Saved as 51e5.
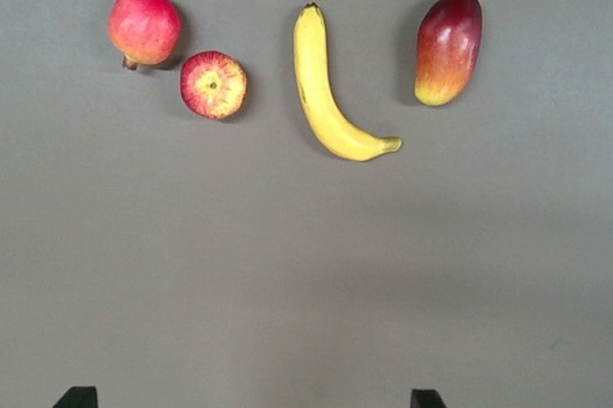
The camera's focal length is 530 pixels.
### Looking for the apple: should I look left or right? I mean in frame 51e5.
Left.

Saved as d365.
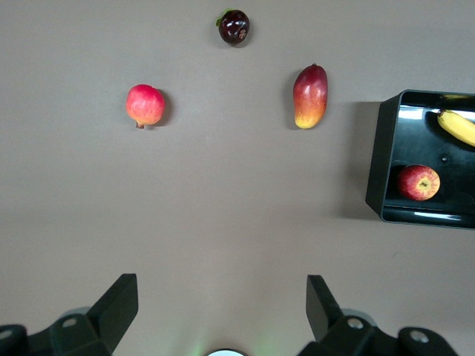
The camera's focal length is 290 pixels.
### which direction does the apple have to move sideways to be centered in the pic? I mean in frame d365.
Left.

